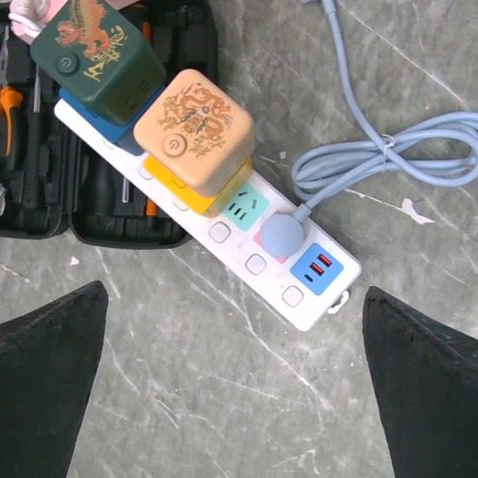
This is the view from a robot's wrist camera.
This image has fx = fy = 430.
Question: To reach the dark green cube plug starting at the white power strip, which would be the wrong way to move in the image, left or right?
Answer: Right

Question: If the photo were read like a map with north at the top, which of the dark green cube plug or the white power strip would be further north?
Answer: The dark green cube plug

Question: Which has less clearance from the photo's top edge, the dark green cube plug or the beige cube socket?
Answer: The dark green cube plug

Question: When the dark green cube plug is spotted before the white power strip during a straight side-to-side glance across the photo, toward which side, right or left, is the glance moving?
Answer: Right

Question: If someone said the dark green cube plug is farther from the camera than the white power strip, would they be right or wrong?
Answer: Wrong

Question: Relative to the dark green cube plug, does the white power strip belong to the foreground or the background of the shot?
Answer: The background

